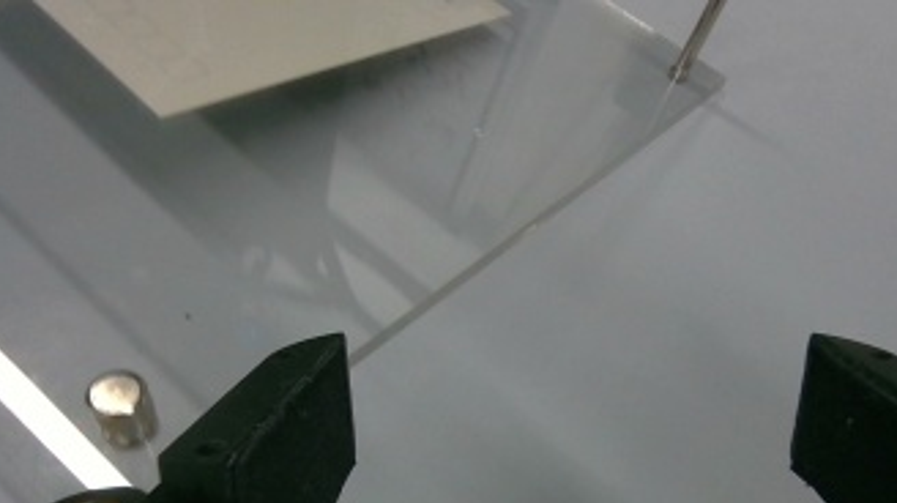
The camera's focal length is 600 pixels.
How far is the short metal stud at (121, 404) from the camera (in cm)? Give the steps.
Actual span: about 1.7 cm
Endpoints: (107, 375), (141, 443)
Span in pixels = sqrt((141 - 107)^2 + (443 - 375)^2) = 76 px
Depth = focal length * actual span / span in pixels = 600 * 1.7 / 76 = 13.4 cm
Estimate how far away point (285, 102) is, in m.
0.186
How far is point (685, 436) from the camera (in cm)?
15.3
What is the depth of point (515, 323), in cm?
16.1
